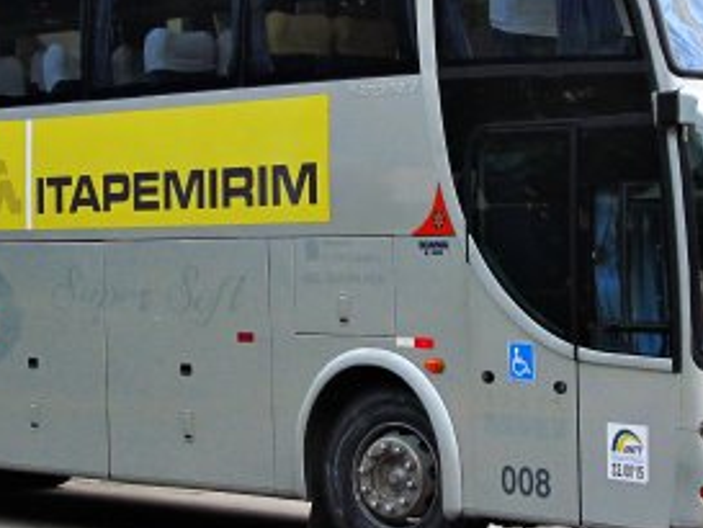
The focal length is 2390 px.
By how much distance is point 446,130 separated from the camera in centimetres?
1336

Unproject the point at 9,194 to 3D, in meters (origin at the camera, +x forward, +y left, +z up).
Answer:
(16.62, 2.38, 0.48)

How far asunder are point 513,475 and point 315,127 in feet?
8.14

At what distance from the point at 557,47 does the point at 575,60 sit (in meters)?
0.15

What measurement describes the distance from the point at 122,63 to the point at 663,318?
4739mm

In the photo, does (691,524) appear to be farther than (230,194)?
No

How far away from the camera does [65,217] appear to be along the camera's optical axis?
1618cm

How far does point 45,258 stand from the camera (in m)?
16.4

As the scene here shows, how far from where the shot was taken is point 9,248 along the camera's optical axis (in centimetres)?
1673

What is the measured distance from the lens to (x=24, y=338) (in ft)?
54.7

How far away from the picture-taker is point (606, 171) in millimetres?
12599

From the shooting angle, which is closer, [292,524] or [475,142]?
[475,142]

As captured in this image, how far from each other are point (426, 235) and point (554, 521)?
1.80 m

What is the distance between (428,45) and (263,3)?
1.47m

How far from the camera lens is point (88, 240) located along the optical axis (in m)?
16.0

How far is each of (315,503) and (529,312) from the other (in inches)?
85.7

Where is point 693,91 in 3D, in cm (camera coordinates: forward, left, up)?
(1205, -173, 87)

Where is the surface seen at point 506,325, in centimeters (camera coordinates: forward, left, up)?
(1312, -85, -34)

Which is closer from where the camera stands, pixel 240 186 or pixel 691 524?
pixel 691 524

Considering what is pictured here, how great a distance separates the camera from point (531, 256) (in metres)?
13.0

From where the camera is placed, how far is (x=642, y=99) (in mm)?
12338
